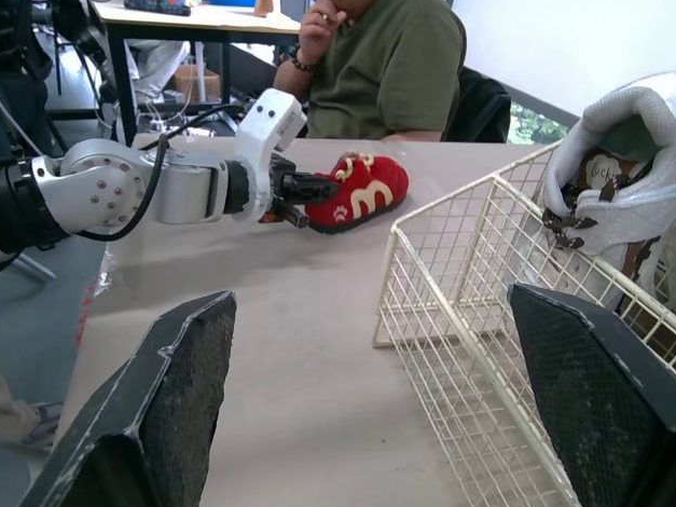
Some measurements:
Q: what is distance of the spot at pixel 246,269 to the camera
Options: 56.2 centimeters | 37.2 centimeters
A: 37.2 centimeters
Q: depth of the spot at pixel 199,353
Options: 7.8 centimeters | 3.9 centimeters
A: 7.8 centimeters
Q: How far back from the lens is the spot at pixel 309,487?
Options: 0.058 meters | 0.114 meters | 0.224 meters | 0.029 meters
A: 0.224 meters
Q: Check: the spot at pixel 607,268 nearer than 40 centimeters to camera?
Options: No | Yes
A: Yes
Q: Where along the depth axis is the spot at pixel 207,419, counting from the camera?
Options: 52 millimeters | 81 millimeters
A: 81 millimeters
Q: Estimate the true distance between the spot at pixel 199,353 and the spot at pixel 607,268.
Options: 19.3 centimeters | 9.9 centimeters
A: 19.3 centimeters
